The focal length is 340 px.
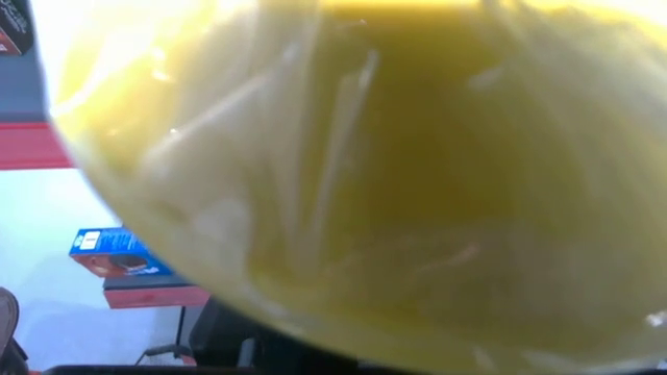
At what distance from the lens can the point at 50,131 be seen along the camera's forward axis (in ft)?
0.867

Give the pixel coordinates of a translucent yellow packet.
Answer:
[396,156]

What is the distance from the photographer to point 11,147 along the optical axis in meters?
0.271
